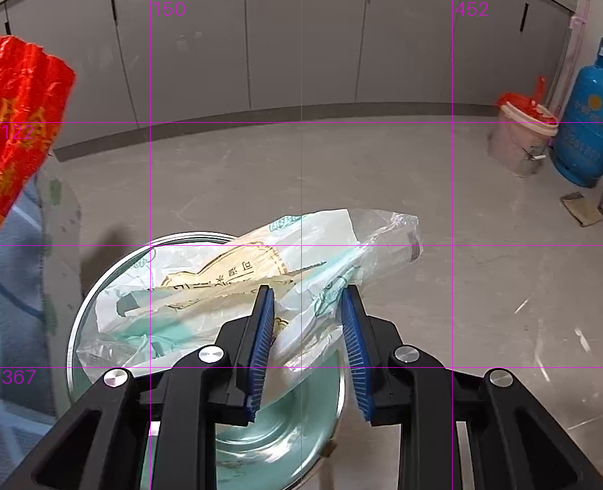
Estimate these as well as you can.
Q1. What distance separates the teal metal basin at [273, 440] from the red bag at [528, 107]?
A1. 1266 millimetres

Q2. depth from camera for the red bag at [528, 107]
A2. 876 millimetres

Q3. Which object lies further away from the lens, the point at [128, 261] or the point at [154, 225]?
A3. the point at [154, 225]

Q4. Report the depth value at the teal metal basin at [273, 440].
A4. 222 millimetres

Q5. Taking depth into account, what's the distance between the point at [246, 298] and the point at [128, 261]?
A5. 166 millimetres

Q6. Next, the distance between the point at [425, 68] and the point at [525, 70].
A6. 649 millimetres

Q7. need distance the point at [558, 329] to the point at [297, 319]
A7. 875 millimetres

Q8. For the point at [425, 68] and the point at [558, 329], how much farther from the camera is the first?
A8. 451 millimetres

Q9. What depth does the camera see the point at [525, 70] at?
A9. 1120 millimetres

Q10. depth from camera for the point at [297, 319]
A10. 121 millimetres

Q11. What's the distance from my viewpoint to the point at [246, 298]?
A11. 128 millimetres

